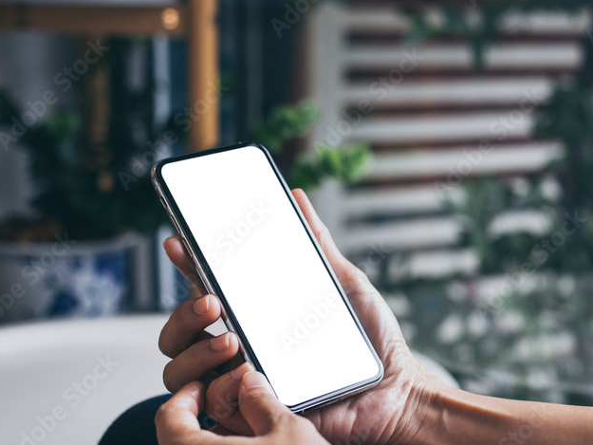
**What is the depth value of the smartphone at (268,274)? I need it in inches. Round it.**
20 inches

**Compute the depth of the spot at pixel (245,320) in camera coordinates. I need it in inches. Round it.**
20 inches

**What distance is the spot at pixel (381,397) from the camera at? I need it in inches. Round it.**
21 inches

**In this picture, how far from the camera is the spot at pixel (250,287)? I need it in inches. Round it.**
20 inches

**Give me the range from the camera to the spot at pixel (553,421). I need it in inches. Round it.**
20 inches

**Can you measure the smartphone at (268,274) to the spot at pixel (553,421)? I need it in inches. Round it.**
6 inches

